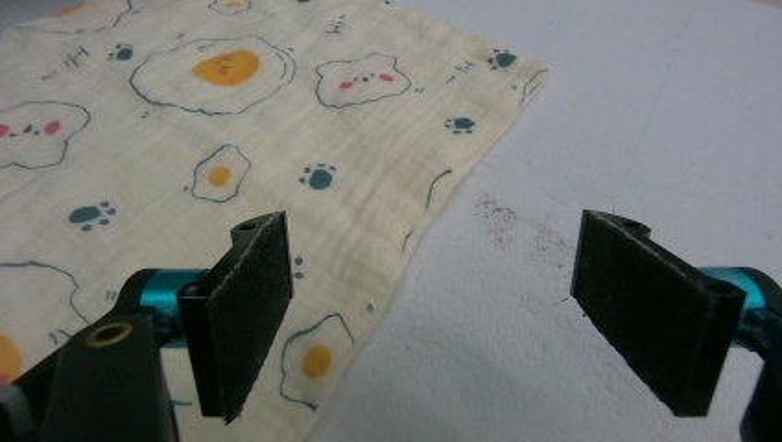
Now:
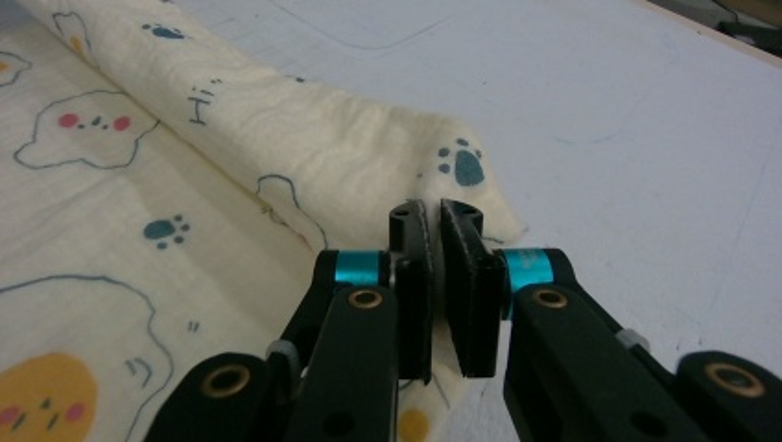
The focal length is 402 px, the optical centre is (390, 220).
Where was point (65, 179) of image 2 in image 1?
out of view
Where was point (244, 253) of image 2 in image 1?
[165, 227]
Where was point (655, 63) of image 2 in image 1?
out of view
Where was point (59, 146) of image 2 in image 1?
out of view
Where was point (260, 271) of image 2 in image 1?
[180, 241]
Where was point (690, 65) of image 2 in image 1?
out of view
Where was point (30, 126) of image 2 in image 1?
out of view
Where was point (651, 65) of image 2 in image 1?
out of view
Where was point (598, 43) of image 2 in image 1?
out of view
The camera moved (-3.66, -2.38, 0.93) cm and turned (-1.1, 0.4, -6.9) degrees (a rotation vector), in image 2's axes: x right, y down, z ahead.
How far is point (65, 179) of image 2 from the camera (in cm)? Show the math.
Same point in image 1: out of view, so can't triangulate
Depth ≈ 16.3 cm
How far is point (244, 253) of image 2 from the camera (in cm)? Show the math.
Same point in image 1: (165, 227)
Lens distortion: small
Corrected for the turn = (165, 227) rotated by (1.1, -0.4, 6.9) degrees = (162, 192)
Disparity in x = 162 − 244 = -82 px
Pixels from centre = 162 − 390 = -228 px
Depth = (focal length × move right − pixels from centre × move ahead) / disparity = (402 × (-3.66) − (-228) × 0.93) / (-82) = (-1471.32 − (-212.04)) / (-82) = -1259.28 / (-82) = 15.4 cm
